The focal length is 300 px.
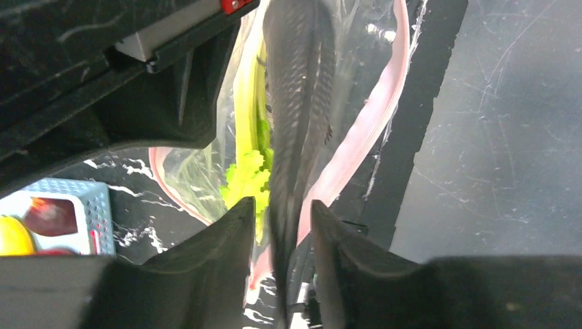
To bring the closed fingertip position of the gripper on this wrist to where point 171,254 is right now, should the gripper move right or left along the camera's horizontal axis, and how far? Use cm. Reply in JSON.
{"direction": "left", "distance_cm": 2.8}

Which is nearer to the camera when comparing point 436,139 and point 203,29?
point 203,29

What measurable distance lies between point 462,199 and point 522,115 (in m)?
0.14

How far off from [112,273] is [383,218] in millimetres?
474

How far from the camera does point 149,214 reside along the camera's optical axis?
486 millimetres

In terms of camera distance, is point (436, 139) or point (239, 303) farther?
point (436, 139)

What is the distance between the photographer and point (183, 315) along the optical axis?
5.7 cm

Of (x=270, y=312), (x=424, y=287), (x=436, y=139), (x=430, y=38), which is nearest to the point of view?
(x=424, y=287)

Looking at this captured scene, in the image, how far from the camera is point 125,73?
0.07 m

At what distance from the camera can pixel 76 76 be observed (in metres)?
0.06

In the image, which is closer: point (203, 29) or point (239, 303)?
point (203, 29)

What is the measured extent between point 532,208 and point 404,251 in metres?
0.20

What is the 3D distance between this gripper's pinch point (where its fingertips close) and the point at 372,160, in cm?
32.7

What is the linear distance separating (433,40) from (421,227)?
0.917 ft

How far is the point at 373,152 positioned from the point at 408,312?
0.42m

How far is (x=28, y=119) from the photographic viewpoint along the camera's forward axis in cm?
5.7

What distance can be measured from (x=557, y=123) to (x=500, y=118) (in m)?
0.08

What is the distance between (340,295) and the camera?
0.234ft

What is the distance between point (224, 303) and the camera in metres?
0.08

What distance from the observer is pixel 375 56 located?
405 millimetres

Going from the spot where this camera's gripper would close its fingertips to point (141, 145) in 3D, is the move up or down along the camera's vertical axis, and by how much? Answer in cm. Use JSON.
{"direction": "up", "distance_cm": 2.5}

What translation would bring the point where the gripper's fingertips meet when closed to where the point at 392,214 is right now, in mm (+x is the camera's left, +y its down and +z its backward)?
(-170, 56, -318)

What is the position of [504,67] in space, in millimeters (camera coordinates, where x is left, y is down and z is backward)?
(-301, -138, -403)

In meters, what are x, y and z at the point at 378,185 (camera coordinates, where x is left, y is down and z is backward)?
(-0.143, 0.028, -0.456)

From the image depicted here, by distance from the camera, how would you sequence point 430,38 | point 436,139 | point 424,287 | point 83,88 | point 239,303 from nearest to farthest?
point 424,287 < point 83,88 < point 239,303 < point 430,38 < point 436,139

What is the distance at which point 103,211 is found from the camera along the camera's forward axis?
1.523 ft

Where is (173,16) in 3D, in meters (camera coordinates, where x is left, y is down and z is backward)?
(0.026, -0.035, -0.067)
